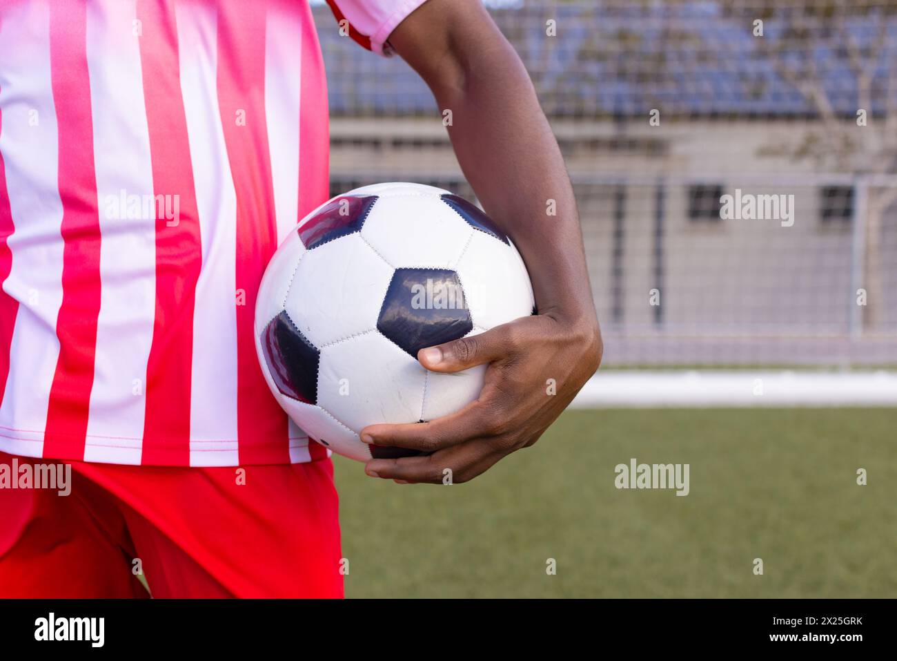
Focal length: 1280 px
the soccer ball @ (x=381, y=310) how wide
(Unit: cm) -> around 21.0cm
